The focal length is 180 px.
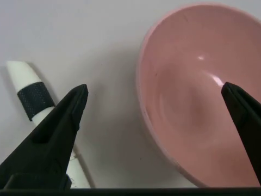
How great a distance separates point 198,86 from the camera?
208 millimetres

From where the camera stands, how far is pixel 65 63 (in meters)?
0.200

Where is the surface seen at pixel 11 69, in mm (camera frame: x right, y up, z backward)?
(-114, 27, -180)

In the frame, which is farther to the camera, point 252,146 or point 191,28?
point 191,28

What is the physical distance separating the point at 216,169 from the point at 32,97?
174mm

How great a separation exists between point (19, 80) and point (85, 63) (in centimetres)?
6.5

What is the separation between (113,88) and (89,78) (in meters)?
0.029

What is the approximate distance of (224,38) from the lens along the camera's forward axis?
17.7 centimetres

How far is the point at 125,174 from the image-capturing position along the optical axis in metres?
0.173

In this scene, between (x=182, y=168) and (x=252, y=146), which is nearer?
(x=252, y=146)

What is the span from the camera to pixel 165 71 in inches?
7.51

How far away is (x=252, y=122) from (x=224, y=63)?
0.397 feet

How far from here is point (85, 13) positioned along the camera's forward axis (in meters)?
0.225

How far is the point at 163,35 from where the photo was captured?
0.533ft

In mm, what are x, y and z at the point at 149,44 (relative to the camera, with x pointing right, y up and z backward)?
(15, 44, -147)

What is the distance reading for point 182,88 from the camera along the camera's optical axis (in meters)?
0.204

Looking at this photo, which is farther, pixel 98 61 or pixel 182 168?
pixel 98 61
